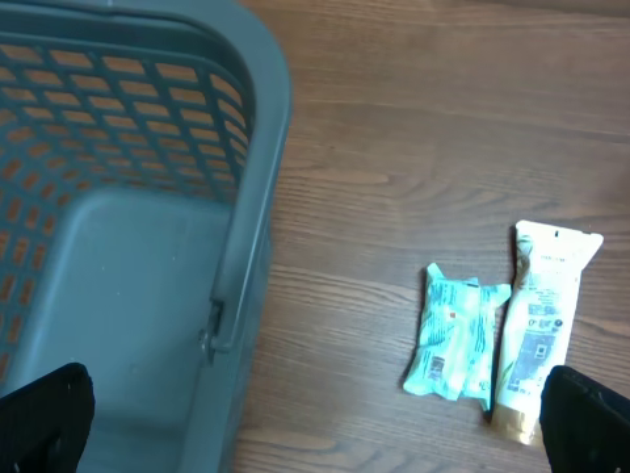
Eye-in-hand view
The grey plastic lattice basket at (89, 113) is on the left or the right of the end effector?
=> left
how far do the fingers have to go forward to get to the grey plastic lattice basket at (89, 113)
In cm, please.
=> 25.6 centimeters
